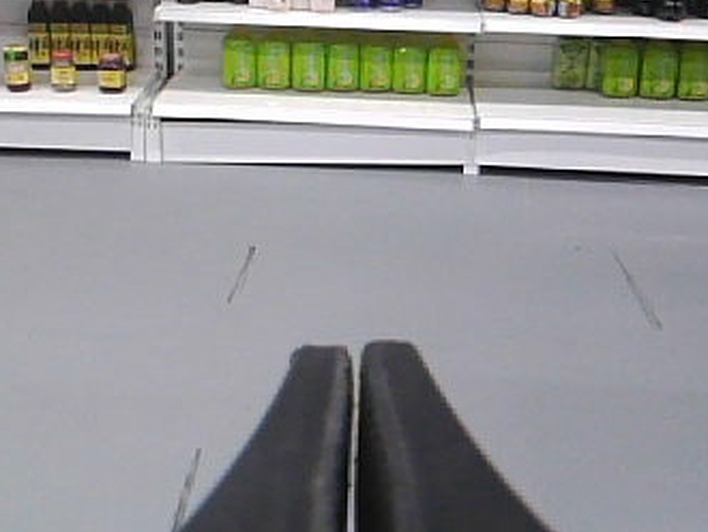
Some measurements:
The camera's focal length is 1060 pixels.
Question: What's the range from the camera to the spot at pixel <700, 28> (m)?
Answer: 2.76 metres.

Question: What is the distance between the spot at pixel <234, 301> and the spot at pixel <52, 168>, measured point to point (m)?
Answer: 0.89 metres.

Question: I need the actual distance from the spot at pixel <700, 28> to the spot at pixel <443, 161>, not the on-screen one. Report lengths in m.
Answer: 0.76 metres.

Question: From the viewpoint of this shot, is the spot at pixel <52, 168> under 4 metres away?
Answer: Yes.

